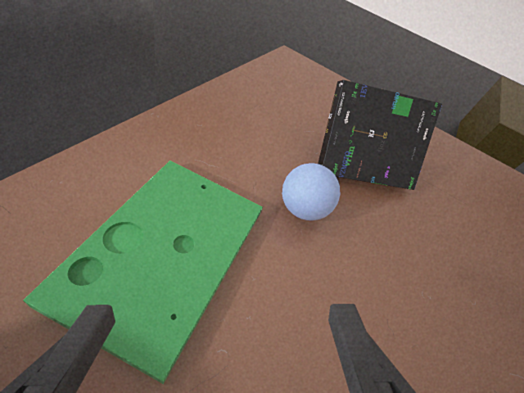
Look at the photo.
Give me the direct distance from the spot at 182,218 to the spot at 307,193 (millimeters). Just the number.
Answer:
113
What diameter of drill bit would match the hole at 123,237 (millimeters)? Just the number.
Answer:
29
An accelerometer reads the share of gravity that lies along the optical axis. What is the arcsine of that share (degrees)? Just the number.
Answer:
48
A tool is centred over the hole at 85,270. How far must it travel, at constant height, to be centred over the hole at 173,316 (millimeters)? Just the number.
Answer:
72
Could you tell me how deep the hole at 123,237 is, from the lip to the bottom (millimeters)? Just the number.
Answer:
4
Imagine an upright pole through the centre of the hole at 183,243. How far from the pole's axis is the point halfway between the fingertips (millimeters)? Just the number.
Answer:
97
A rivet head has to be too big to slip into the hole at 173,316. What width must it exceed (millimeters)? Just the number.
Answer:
4
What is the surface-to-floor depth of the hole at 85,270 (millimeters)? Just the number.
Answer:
5
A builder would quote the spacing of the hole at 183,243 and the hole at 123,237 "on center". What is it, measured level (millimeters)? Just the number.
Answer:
47
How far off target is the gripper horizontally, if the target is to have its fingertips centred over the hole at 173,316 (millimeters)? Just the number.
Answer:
41
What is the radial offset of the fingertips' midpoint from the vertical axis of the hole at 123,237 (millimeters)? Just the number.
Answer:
117
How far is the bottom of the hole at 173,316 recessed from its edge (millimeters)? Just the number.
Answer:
4
